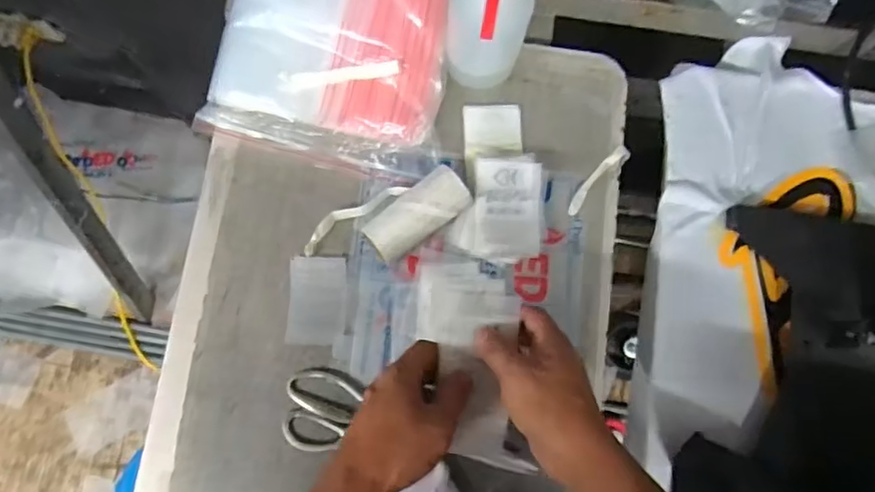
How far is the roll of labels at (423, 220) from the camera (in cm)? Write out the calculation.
Edges: (374, 247), (462, 181)
True size ≈ 10.4 cm
Size in the image = √((462 − 374)² + (247 − 181)²) = 110 px
Focal length ≈ 580 px
Depth = focal length × true size ÷ size in the image = 580 × 10.4 ÷ 110 = 54.8 cm
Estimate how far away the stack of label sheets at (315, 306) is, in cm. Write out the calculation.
Edges: (319, 256), (314, 345)
True size ≈ 8.4 cm
Size in the image = √((319 − 314)² + (345 − 256)²) = 89 px
Depth = focal length × true size ÷ size in the image = 580 × 8.4 ÷ 89 = 54.7 cm
